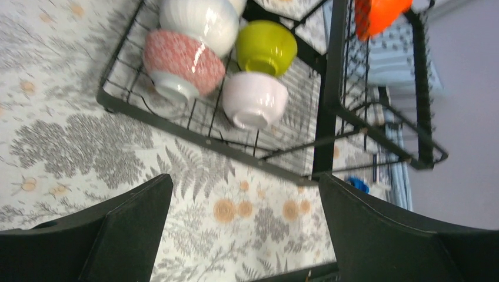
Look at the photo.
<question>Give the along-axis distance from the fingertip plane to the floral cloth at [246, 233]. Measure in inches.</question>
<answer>3.1 in more.</answer>
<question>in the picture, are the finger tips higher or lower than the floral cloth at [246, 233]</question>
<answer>In the picture, the finger tips appear higher than the floral cloth at [246, 233].</answer>
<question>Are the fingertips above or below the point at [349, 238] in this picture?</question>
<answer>In the picture, the fingertips are above the point at [349, 238].</answer>
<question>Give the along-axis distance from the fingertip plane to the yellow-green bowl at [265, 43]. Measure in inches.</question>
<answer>12.0 in more.</answer>
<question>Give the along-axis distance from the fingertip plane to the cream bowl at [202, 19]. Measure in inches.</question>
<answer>10.1 in more.</answer>
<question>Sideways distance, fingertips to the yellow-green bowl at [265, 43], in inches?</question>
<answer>Roughly 1.0 in right for the yellow-green bowl at [265, 43].</answer>
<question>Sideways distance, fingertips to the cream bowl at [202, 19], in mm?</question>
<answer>Close to 62 mm left.</answer>
